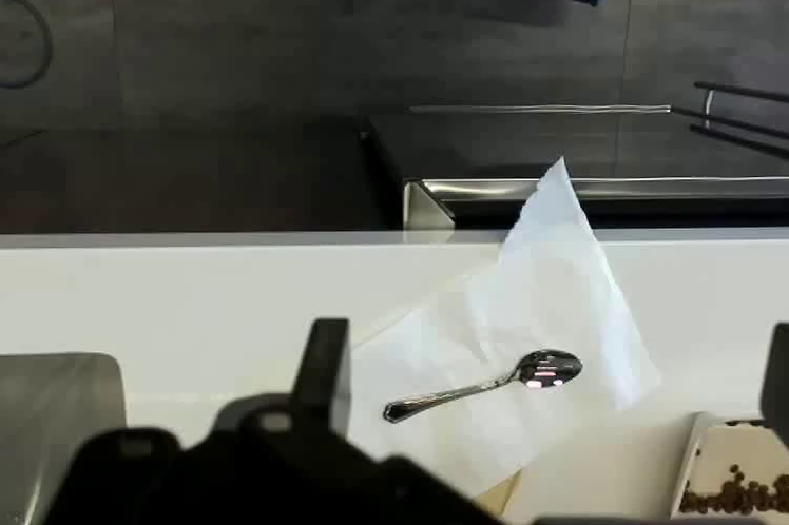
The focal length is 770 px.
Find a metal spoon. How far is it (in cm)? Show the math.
Position in the image: (546, 368)
Edge pixels: (386, 405), (579, 361)
Size in the image = sqrt((579 - 386)**2 + (405 - 361)**2) = 198 px
Physical size ~ 16.7 cm
Distance = focal length * physical size / size in the image = 770 * 16.7 / 198 = 64.9 cm
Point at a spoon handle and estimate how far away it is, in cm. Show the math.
Position in the image: (406, 407)
Edge pixels: (383, 415), (514, 378)
Size in the image = sqrt((514 - 383)**2 + (415 - 378)**2) = 136 px
Physical size ~ 11.5 cm
Distance = focal length * physical size / size in the image = 770 * 11.5 / 136 = 65.1 cm
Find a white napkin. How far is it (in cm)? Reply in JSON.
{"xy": [542, 302], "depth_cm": 63.5}
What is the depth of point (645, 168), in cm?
70.5
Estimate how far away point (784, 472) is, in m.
0.706
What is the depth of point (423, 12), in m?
1.356
